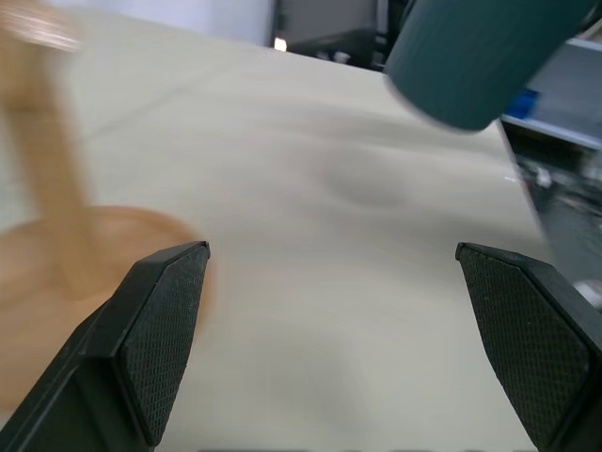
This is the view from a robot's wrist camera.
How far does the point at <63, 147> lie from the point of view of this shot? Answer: 135 mm
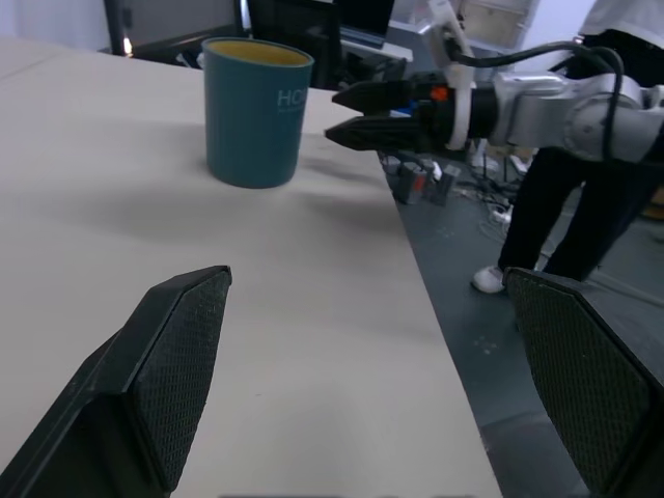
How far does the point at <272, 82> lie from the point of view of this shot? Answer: 282 mm
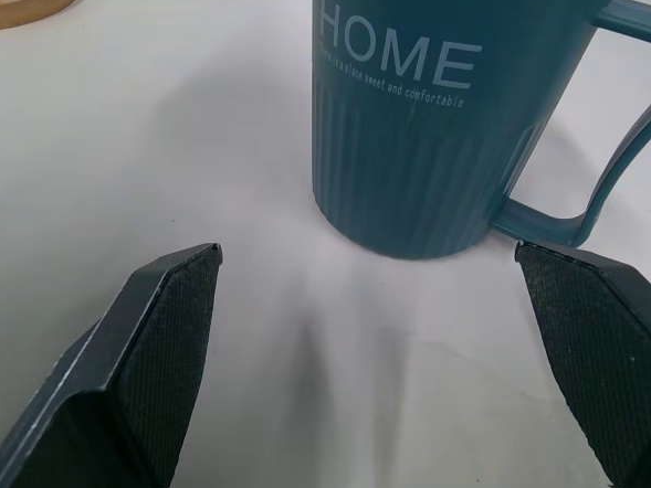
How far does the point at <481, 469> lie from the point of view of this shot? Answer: 106 mm
